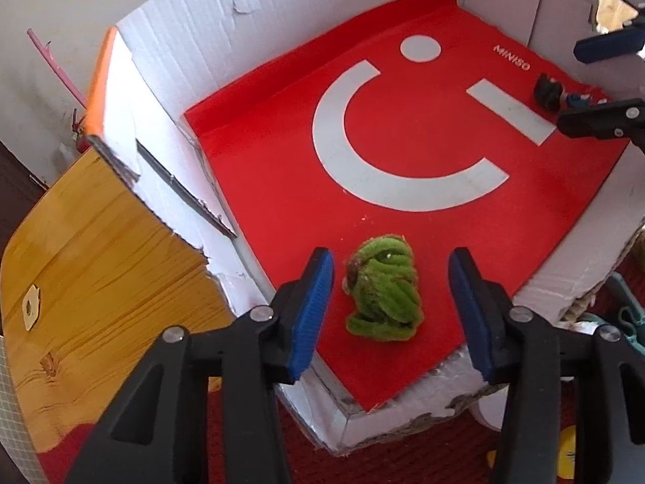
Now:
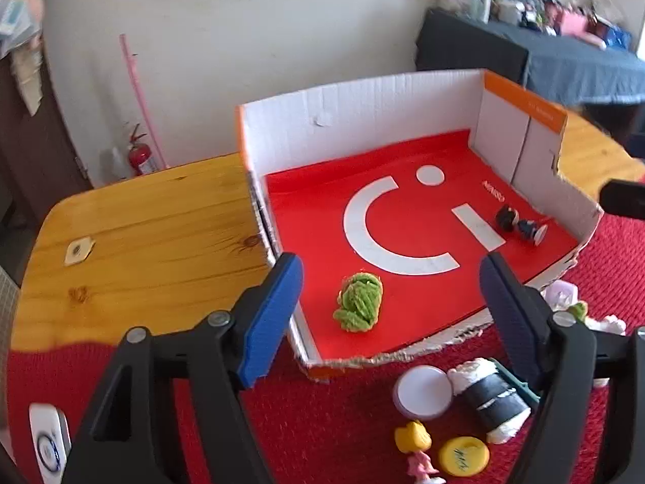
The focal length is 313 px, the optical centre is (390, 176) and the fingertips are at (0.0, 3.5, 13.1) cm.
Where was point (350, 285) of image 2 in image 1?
[361, 272]
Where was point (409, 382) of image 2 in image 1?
[492, 397]
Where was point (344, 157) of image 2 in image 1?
[293, 48]
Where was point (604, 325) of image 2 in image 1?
out of view
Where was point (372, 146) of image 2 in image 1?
[331, 23]
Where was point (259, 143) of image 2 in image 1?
[159, 71]
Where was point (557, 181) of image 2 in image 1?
[599, 38]
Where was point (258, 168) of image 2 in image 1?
[170, 107]
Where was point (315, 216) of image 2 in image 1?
[272, 148]
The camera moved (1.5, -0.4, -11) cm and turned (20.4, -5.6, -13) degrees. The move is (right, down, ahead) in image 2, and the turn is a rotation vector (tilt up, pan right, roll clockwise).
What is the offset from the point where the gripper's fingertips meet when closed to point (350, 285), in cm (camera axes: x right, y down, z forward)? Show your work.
Same point in image 1: (361, 272)
Lens distortion: small
Corrected for the turn = (361, 272) rotated by (-20.4, 5.6, 13) degrees = (350, 405)
Parallax in y = 405 - 285 = 120 px
Pixels from centre = 405 - 176 = 229 px
Depth = (focal length × move down - pixels from centre × move ahead) / parallax = (313 × (-0.4) - 229 × (-11)) / 120 = (-125.2 - (-2519)) / 120 = 2393.8 / 120 = 19.9 cm
Right of the camera ≈ -2.7 cm
Down from the camera ≈ 7.3 cm
Offset = (right, down, depth) - fingertips = (-2.7, 7.3, 19.9) - (0.0, 3.5, 13.1) = (-2.7, 3.8, 6.8) cm
If I closed now, would that point be between the fingertips? no
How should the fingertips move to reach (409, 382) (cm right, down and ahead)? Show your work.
Same point in image 1: (492, 397)
Lens distortion: large, but it mostly cancels out here
Corrected for the turn = (492, 397) rotated by (-20.4, 5.6, 13) degrees = (488, 687)
Parallax in y = 687 - 382 = 305 px
Pixels from centre = 687 - 176 = 511 px
Depth = (focal length × move down - pixels from centre × move ahead) / parallax = (313 × (-0.4) - 511 × (-11)) / 305 = (-125.2 - (-5621)) / 305 = 5495.8 / 305 = 18.0 cm
Right of the camera ≈ 1.3 cm
Down from the camera ≈ 14.0 cm
Offset = (right, down, depth) - fingertips = (1.3, 14.0, 18.0) - (0.0, 3.5, 13.1) = (1.3, 10.5, 4.9) cm
If I closed now, would that point be between the fingertips? no
